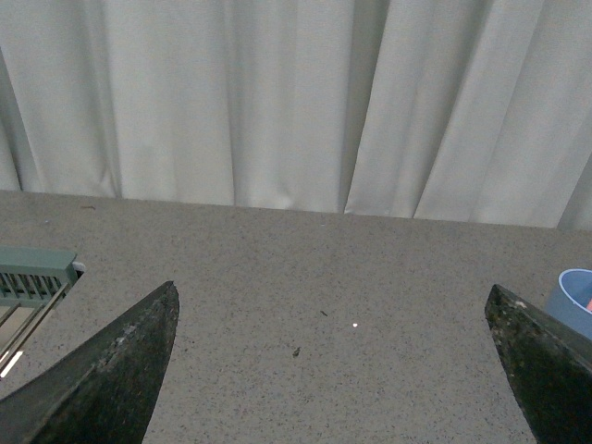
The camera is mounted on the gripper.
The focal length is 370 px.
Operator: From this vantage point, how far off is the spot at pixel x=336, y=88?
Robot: 54.3cm
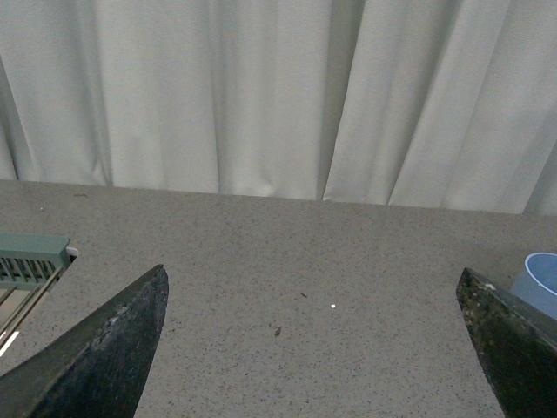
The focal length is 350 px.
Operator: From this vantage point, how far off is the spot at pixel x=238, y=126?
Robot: 59.9cm
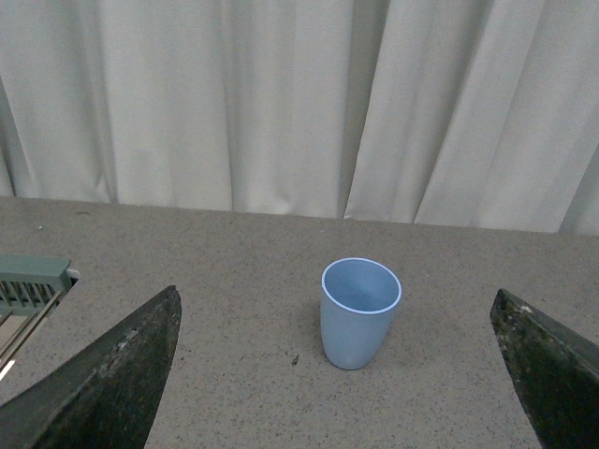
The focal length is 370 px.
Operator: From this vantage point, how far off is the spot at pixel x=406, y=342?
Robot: 44.1cm
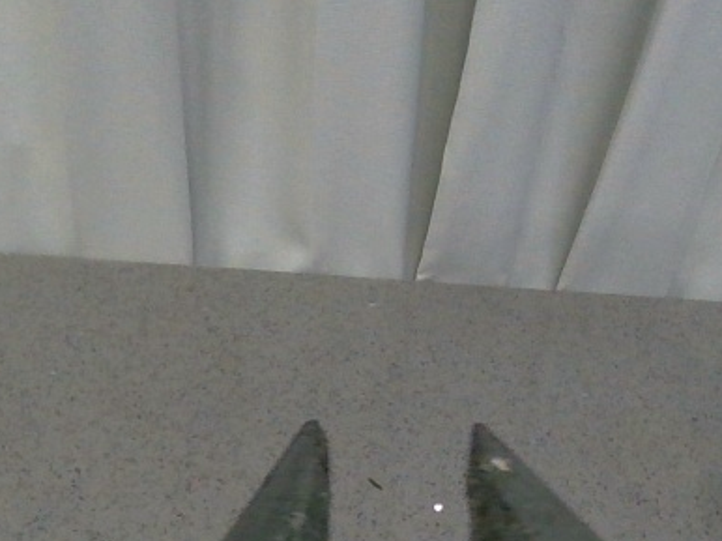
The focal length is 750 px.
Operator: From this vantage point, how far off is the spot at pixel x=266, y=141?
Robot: 60.7cm
